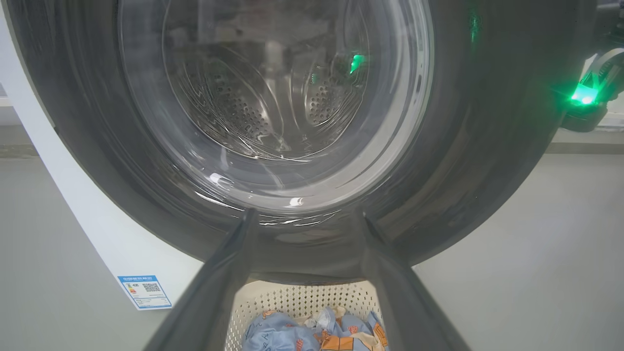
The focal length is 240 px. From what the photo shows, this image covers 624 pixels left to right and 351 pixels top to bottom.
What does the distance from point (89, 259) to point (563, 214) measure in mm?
1525

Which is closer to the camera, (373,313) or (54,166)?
(54,166)

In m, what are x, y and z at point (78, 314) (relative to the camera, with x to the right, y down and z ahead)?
(-0.497, 0.269, 0.482)

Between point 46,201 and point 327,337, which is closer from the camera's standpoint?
point 327,337

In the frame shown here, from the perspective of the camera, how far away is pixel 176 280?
432mm

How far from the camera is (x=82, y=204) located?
1.064 feet

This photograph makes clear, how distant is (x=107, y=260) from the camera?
1.270 feet

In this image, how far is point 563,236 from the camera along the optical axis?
754 mm

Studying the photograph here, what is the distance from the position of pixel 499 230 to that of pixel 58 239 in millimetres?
1331

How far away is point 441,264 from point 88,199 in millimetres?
752

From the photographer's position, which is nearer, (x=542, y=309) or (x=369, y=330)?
(x=369, y=330)

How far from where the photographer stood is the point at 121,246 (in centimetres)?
37.4

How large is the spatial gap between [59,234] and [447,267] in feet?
3.602

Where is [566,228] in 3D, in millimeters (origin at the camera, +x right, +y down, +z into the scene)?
(862, 141, 784)

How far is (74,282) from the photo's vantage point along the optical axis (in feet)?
1.770

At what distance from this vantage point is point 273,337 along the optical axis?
38.8 centimetres

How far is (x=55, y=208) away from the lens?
75.1 cm

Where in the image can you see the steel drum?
(234,112)
